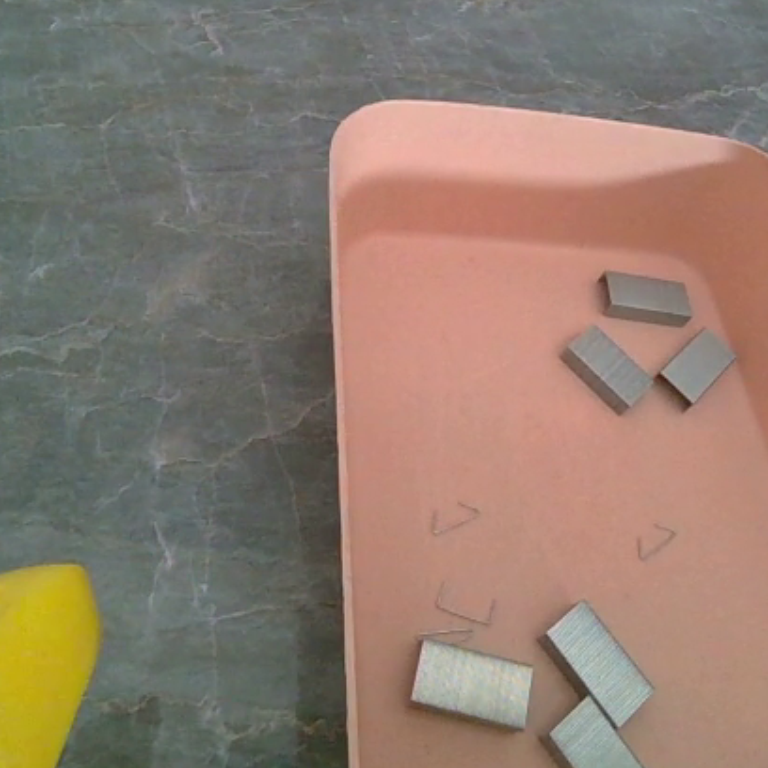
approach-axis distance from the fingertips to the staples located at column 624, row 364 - 10.8 cm.
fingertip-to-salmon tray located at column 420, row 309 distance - 11.4 cm.
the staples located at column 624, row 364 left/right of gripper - Right.
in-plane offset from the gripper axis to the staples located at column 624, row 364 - 4.5 cm right, then 2.5 cm down.
